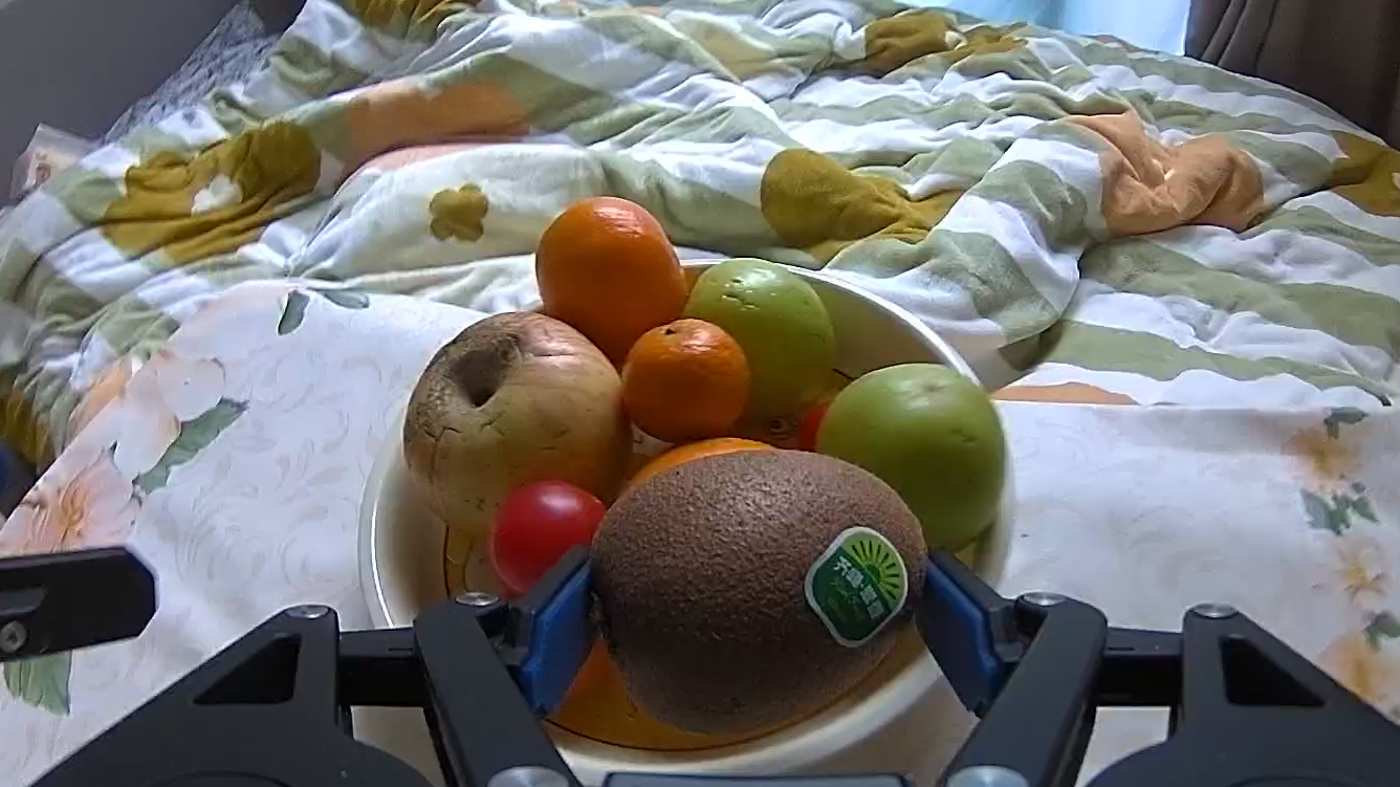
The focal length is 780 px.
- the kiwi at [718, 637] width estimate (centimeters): 5.3
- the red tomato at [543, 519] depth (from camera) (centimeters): 18.4
